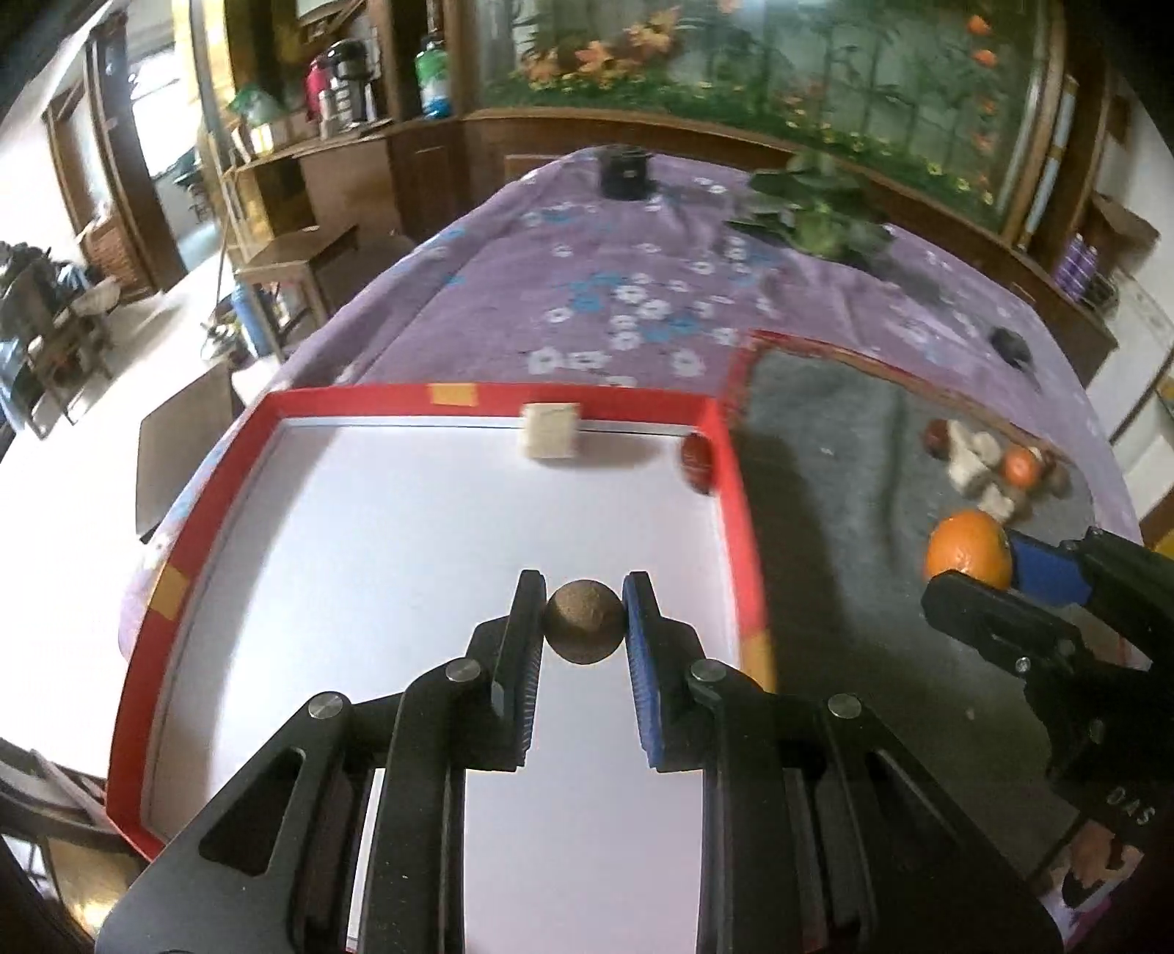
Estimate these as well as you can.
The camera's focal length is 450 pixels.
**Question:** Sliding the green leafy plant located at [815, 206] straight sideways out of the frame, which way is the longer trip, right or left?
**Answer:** left

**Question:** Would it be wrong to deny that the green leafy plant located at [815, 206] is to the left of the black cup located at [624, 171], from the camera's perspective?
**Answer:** no

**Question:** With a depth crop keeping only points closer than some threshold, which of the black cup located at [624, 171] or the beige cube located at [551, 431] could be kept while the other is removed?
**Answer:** the beige cube

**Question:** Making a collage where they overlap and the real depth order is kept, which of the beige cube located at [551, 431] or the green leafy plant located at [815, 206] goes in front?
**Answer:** the beige cube

